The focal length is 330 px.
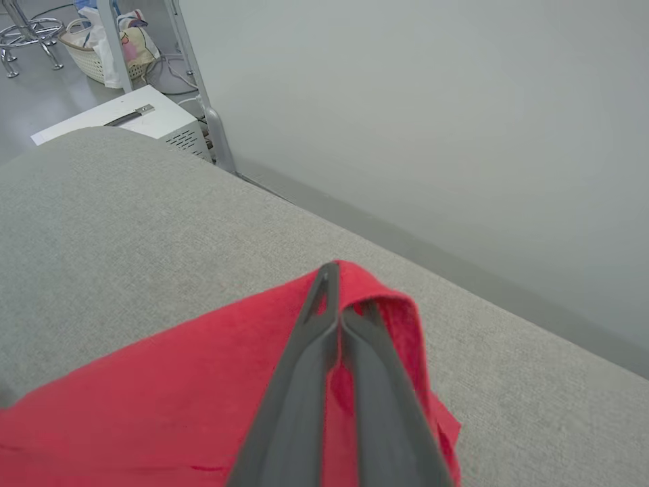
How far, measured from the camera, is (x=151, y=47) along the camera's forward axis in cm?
124.7

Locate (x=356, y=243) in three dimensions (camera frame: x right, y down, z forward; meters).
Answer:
(0.035, 0.000, 0.360)

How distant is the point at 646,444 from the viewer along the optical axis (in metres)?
0.24

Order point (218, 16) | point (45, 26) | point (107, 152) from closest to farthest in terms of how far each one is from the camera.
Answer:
point (107, 152) < point (218, 16) < point (45, 26)

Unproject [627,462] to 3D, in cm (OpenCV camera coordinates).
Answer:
(22.2, 16.0, 22.8)

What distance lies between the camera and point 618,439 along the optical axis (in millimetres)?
239

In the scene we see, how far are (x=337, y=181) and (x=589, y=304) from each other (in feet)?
1.40

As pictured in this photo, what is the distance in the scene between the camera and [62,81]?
52.06 inches

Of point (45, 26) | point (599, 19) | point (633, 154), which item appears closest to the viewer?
point (599, 19)

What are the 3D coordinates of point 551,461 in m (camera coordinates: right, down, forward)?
(0.162, 0.156, 0.228)

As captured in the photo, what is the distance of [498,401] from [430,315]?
0.08 metres

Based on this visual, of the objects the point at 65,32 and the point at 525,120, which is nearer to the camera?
the point at 525,120

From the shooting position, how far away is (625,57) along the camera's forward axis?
0.859 feet

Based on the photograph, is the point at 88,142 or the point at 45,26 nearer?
the point at 88,142

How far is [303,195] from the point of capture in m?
0.70

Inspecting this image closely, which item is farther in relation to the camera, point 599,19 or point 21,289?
point 21,289

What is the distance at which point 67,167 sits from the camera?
1.409 ft

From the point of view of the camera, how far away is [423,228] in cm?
55.0

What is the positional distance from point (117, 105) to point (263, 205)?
0.76 metres

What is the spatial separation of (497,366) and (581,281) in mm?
262

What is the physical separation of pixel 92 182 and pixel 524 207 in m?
0.54

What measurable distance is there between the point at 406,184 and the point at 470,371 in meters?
0.31

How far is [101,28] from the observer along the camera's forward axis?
115.4 cm
